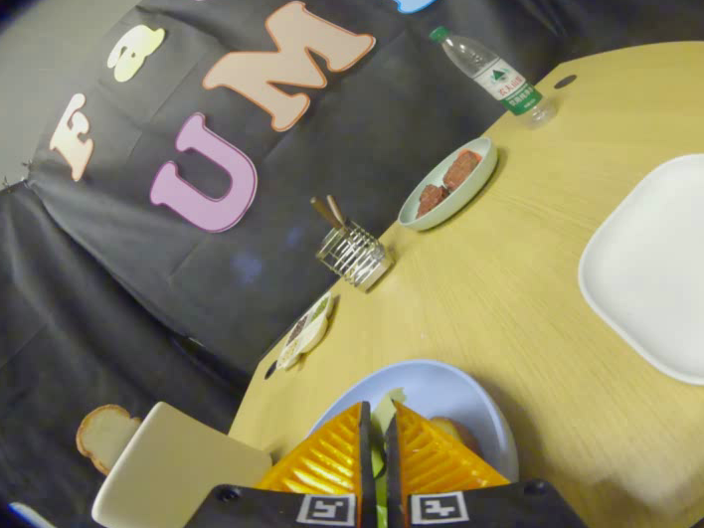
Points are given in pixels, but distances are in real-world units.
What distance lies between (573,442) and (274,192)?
32.90 inches

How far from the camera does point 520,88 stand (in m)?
0.356

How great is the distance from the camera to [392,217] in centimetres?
81.9

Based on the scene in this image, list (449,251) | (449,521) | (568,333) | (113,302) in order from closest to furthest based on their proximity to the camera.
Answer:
1. (449,521)
2. (568,333)
3. (449,251)
4. (113,302)

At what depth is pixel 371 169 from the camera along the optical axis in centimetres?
77.6

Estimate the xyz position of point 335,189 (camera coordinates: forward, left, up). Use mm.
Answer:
(803, 44, 215)

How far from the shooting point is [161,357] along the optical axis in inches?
32.30

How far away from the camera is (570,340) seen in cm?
15.2

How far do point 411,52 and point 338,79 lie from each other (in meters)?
0.200

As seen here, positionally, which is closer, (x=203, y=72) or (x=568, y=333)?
(x=568, y=333)

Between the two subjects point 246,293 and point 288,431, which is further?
point 246,293

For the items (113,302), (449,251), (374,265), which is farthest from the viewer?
(113,302)

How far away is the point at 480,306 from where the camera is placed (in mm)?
253

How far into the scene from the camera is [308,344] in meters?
0.531

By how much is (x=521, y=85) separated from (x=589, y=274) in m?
0.379

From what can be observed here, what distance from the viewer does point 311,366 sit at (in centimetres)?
48.5

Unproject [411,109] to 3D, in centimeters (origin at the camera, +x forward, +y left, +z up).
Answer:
(70.8, -13.5, 43.5)

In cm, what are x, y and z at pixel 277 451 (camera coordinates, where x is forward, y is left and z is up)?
(36.0, 10.6, -28.4)

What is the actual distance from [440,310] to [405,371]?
97 mm

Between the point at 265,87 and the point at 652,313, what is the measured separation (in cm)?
89.6

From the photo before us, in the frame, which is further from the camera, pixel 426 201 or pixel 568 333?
pixel 426 201

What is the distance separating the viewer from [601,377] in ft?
0.385

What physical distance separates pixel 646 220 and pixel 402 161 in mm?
675
